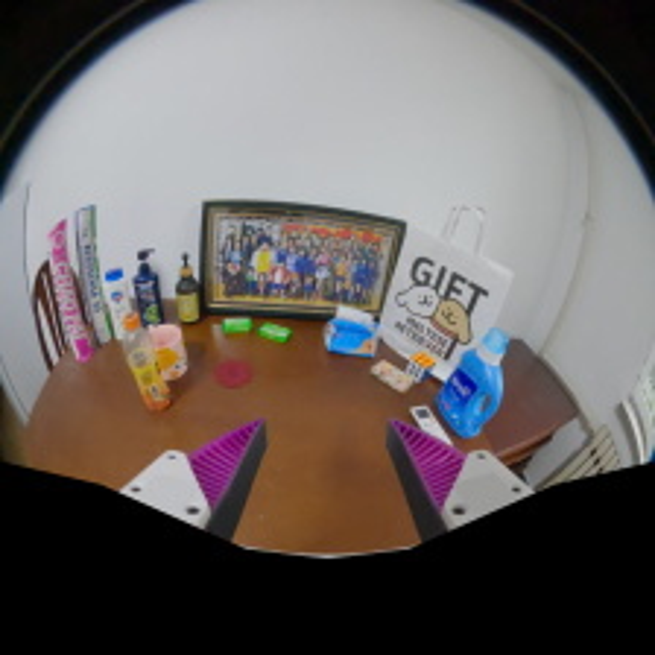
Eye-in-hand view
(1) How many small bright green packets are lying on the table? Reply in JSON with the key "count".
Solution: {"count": 2}
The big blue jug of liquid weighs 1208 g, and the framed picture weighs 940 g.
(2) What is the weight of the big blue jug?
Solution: The big blue jug weighs 1208 g.
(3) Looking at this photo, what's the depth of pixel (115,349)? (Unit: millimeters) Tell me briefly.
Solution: The camera sees pixel (115,349) at a depth of 521 mm.
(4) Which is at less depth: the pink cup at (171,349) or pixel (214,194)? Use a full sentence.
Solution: Looking at the pink cup at (171,349) and pixel (214,194), what sits nearer the lens is the pink cup at (171,349).
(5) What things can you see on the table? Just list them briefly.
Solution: Framed group photo, gift bag, bottles, patterned cup, green packets, tissue pack, red disc, white remote, long upright boxes
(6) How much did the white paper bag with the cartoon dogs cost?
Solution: I can't tell from the photo what the bag cost.
